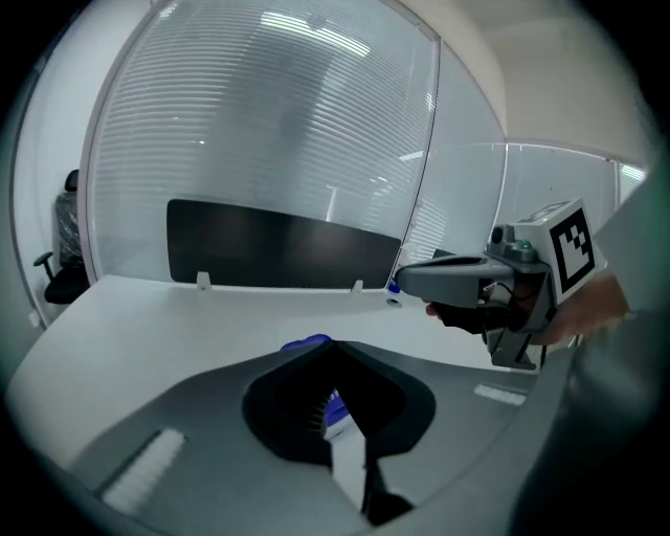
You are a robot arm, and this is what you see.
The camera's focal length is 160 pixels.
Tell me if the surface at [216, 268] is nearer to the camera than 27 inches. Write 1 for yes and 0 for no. 1
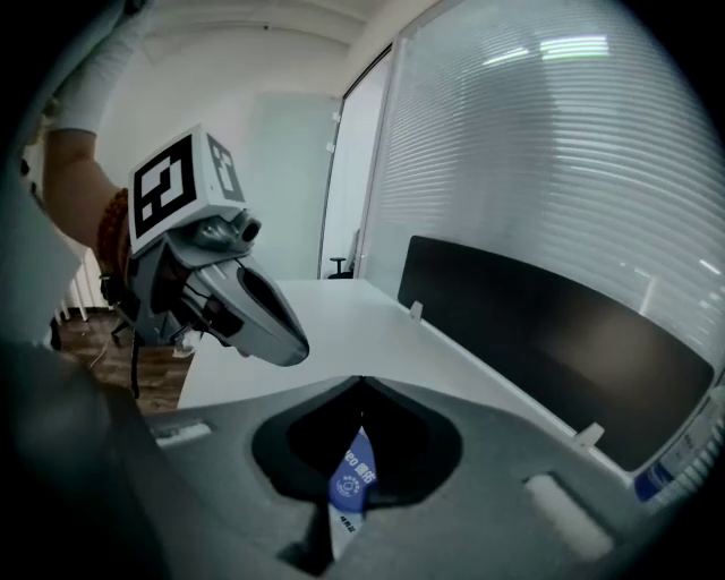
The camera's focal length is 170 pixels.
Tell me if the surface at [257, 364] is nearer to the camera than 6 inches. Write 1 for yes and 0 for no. 0
